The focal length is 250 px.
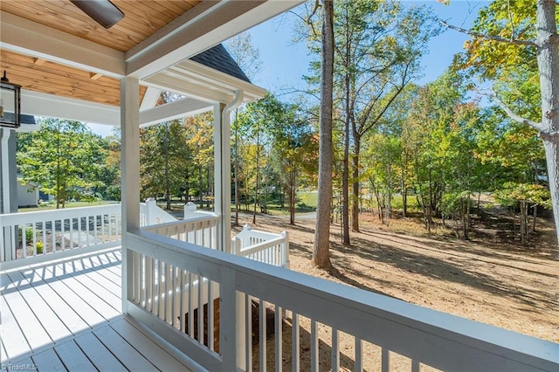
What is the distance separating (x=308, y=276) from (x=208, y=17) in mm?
1670

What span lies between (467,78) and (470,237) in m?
6.92

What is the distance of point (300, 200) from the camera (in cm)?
1453

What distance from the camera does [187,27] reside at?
173 cm

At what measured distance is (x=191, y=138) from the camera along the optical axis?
13.3m

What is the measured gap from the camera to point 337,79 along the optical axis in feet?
33.0

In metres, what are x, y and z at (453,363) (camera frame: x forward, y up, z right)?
(0.80, -0.56, 0.55)

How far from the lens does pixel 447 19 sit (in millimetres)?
7348

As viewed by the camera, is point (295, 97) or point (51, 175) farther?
point (295, 97)

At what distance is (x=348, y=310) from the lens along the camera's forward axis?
102 cm

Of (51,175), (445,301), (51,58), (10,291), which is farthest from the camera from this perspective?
(51,175)

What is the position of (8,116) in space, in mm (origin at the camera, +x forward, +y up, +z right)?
(2389, 657, -2567)

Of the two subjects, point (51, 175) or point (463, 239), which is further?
point (463, 239)

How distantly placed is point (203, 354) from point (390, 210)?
14.3 metres

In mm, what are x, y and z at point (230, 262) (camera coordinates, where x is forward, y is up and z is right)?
(1542, -467, -302)

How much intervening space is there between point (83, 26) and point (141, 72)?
48 centimetres

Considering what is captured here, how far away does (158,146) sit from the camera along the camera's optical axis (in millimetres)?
14086

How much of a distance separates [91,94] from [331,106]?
527 centimetres

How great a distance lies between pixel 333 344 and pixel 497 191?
449 inches

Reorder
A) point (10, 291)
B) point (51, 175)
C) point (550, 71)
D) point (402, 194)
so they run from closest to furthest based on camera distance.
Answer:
point (10, 291) < point (550, 71) < point (51, 175) < point (402, 194)

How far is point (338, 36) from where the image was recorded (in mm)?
9266

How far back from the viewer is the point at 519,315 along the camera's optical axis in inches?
210

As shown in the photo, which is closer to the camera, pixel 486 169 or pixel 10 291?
pixel 10 291
